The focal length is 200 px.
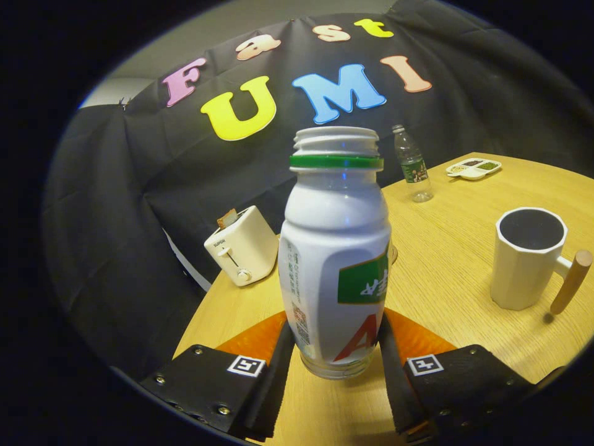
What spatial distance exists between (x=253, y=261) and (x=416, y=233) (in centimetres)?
35.6

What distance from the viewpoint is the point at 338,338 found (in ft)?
0.291

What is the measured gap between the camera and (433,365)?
0.157ft

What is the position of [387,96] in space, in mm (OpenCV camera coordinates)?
(337, -627, 634)

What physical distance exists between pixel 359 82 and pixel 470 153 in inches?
25.31

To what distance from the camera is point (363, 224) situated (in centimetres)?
7.2

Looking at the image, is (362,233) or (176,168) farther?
(176,168)

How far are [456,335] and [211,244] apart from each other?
0.470m

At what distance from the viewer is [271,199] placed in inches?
30.62

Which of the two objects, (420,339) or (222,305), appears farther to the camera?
(222,305)

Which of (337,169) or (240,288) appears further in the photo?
(240,288)

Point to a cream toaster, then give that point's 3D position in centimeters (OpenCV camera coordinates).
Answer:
(242, 244), at (-12.2, 5.3, 43.2)

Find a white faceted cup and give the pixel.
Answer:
(526, 259)

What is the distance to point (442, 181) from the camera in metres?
0.487

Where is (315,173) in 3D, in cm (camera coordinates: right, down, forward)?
(0.7, -2.2, 7.4)

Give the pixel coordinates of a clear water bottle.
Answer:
[412, 164]

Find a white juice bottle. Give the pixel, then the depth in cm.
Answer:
(335, 247), 7.3 cm

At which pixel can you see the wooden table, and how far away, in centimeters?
(446,247), 26.6 centimeters

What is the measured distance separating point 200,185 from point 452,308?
884mm

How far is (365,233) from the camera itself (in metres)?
0.074

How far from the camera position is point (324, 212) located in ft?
0.240

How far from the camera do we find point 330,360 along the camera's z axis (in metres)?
0.097

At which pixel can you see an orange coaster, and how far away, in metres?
(254,339), 0.097 metres
